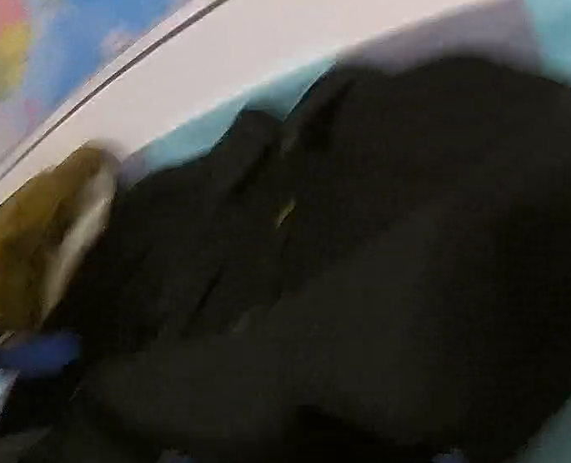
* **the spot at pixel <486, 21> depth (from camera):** 371 millimetres
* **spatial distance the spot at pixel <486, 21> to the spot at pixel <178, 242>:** 322 millimetres
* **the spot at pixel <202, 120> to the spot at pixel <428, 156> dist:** 333 millimetres
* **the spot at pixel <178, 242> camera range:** 448 millimetres
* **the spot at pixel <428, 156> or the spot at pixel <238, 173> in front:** the spot at pixel <428, 156>
